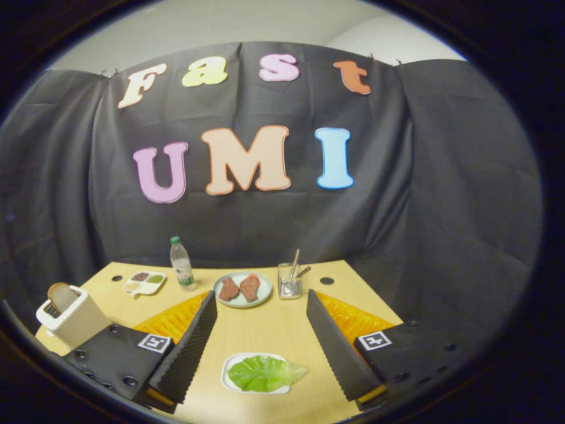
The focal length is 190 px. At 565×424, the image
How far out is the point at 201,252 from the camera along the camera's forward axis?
824 mm

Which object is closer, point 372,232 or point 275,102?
point 275,102

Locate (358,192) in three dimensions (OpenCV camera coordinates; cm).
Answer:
(33.3, -9.8, 80.2)

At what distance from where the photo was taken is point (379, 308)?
0.502 metres

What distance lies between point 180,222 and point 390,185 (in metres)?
0.971

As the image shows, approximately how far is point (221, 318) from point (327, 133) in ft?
2.838

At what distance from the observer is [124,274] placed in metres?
0.599

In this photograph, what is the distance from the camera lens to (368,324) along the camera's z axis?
0.086 metres

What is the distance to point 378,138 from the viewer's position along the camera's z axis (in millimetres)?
738

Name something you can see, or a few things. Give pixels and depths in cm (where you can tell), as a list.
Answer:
- water bottle (181,265)
- square black-and-white marker (154,343): 5.1 cm

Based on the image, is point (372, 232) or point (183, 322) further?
point (372, 232)

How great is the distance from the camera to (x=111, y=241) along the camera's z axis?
0.704 metres

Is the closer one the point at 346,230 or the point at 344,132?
the point at 344,132

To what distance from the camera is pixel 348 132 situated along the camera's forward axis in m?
0.742

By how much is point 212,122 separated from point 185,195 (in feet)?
1.237

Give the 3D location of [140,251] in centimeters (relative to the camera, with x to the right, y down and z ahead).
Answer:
(-72.6, 22.5, 77.8)

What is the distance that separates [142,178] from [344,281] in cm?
101.8

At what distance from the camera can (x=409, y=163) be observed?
748mm
